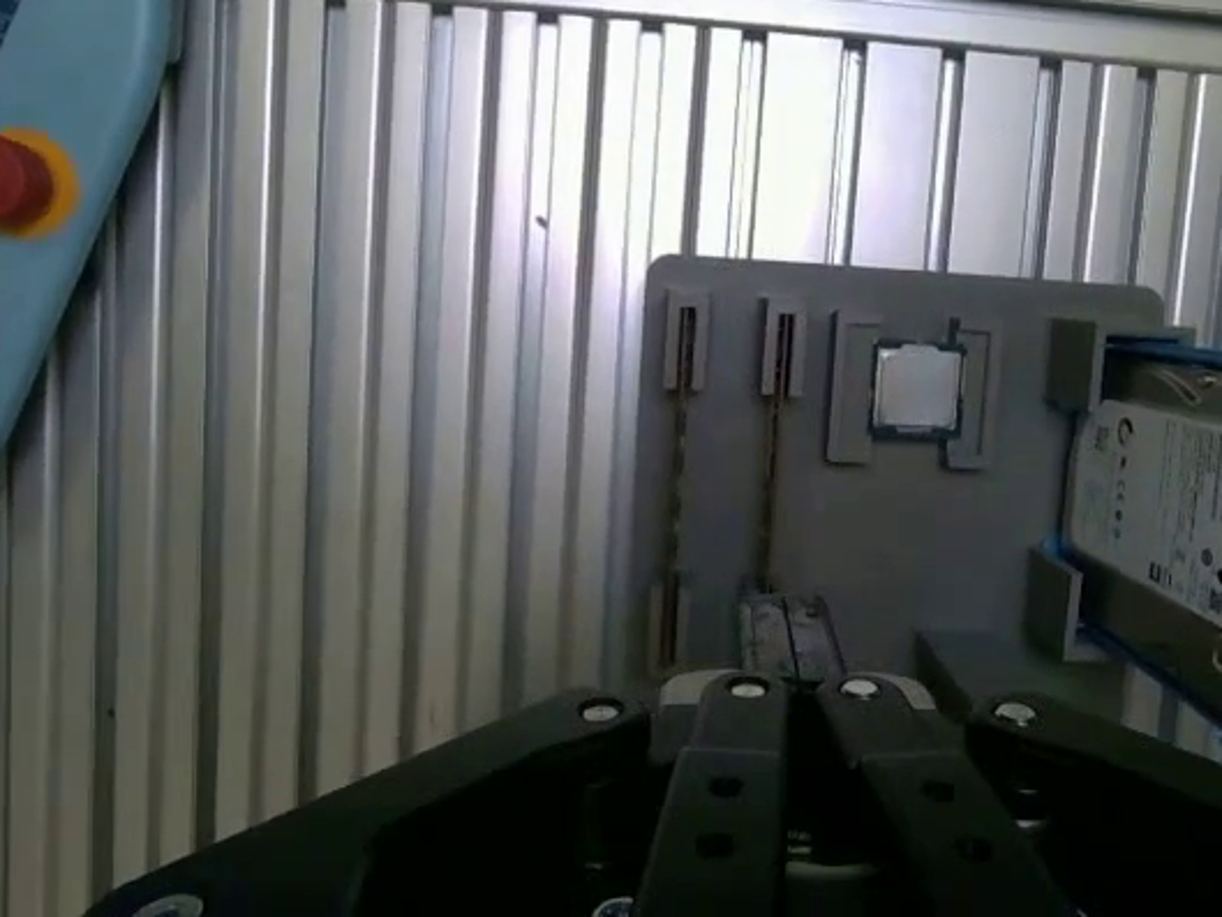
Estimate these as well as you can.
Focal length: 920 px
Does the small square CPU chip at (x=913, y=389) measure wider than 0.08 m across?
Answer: No.
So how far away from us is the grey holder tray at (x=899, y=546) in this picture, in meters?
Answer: 0.365
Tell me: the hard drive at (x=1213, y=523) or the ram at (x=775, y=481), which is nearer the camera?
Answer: hard drive
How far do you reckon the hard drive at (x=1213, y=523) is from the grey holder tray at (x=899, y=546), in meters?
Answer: 0.123
